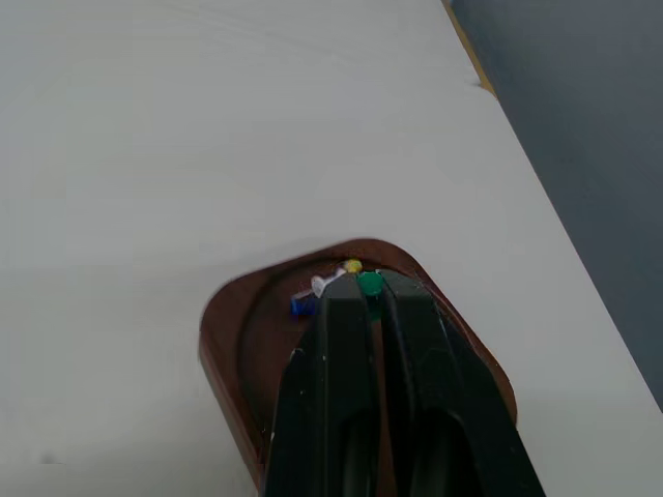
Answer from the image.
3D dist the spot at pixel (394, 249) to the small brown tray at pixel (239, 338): 7.5 cm
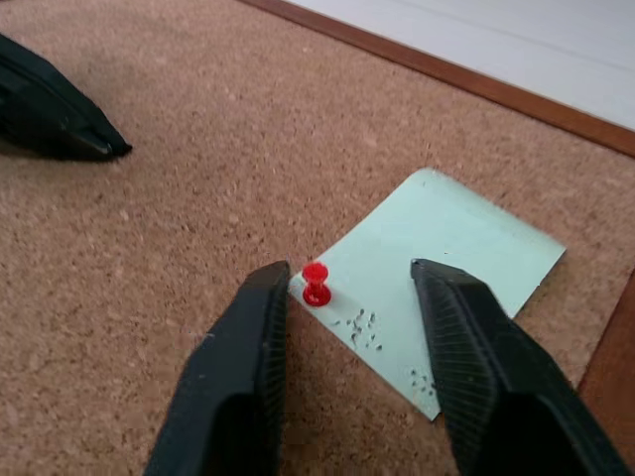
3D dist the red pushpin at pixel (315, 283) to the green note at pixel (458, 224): 5.5 cm
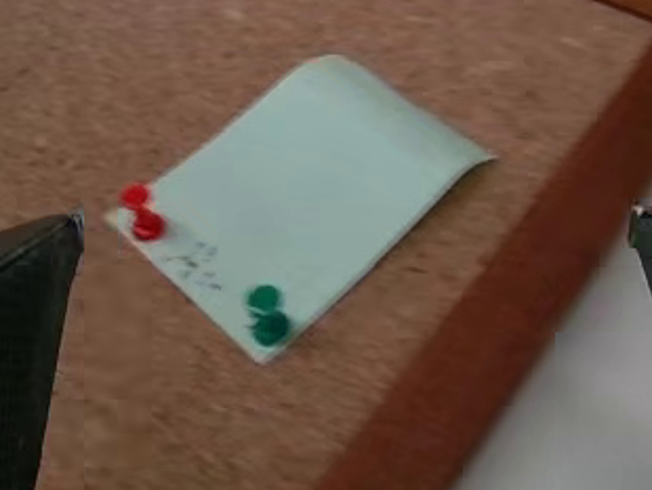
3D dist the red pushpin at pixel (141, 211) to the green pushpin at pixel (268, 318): 3.7 cm
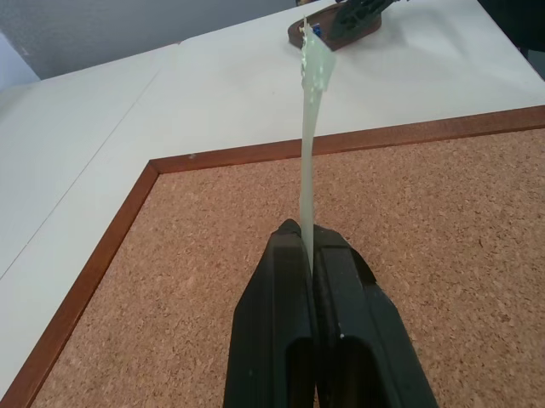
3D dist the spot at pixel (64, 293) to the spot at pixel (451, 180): 25.0 cm
